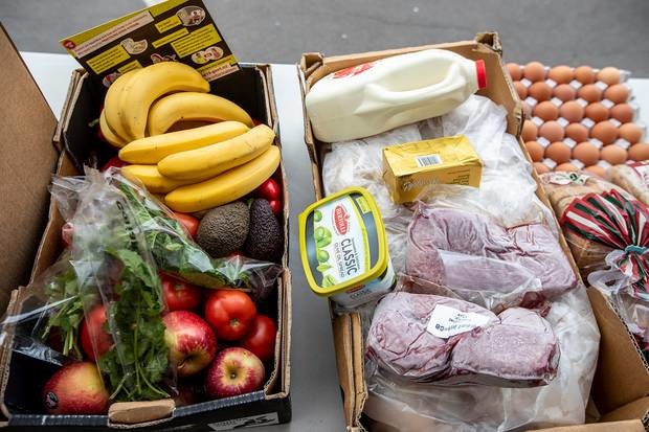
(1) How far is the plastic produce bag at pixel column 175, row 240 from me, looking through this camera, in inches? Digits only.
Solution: 36.7
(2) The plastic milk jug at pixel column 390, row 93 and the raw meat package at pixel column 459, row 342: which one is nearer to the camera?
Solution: raw meat package
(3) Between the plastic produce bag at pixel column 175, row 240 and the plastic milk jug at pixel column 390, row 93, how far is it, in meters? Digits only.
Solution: 0.353
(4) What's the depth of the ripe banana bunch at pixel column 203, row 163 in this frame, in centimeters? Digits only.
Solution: 96.2
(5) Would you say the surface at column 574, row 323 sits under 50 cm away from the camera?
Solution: no
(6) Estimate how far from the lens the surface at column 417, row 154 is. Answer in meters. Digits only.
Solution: 1.018
